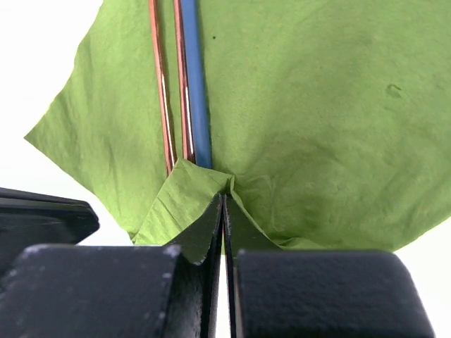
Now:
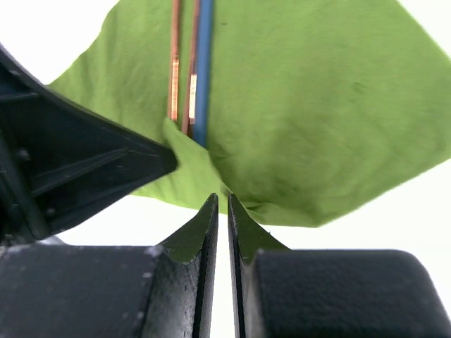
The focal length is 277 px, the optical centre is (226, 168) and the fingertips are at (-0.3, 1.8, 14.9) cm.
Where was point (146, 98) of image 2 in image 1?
[137, 135]
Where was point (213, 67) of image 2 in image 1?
[209, 89]
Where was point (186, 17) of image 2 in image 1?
[168, 36]
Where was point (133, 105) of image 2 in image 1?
[124, 145]
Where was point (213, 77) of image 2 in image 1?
[210, 100]
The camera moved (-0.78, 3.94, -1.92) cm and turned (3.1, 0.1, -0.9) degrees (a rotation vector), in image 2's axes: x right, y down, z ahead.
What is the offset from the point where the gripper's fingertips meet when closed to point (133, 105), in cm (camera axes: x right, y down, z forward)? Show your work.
In image 1: (124, 145)
Lens distortion: small
Without the rotation = (124, 145) rotated by (-3.1, -0.1, 0.9) degrees = (124, 158)
Parallax in y = 158 - 105 = 53 px
Pixels from centre = 158 - 168 = -10 px
Depth = (focal length · move down - pixels from centre · move ahead) / parallax = (277 · 3.94 - (-10) · (-1.92)) / 53 = (1091.38 - 19.2) / 53 = 1072.18 / 53 = 20.2 cm
Right of the camera = (x - centre x) · depth / focal length = (133 - 226) · 20.2 / 277 = -6.8 cm
Down from the camera = (y - centre y) · depth / focal length = (105 - 168) · 20.2 / 277 = -4.6 cm
Offset = (right, down, depth) - fingertips = (-6.8, -4.6, 20.2) - (-0.3, 1.8, 14.9) = (-6.5, -6.4, 5.3) cm
Is that point where the fingertips would close? no
